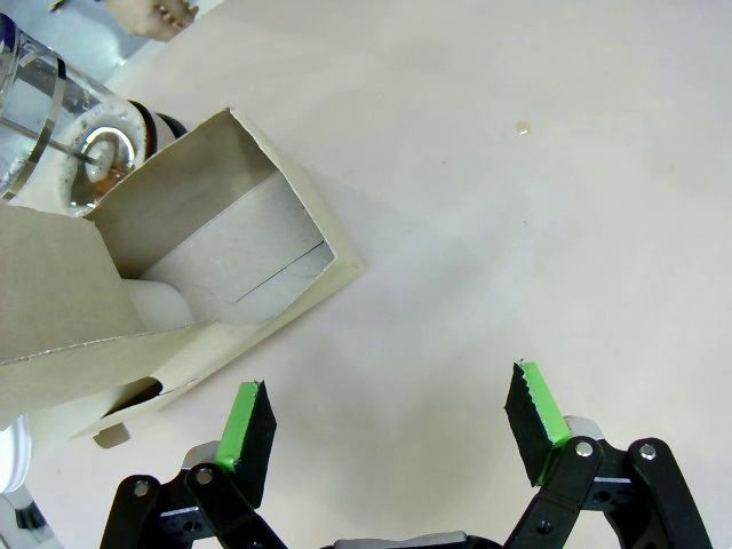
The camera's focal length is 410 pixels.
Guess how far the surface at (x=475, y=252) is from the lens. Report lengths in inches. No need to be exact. 9 in
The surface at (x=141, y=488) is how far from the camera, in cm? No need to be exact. 8 cm
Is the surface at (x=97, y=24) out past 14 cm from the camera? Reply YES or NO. YES
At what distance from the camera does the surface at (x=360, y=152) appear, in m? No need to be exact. 0.24 m
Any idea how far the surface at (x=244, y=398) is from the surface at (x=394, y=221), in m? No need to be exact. 0.15 m
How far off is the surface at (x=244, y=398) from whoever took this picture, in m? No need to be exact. 0.12 m
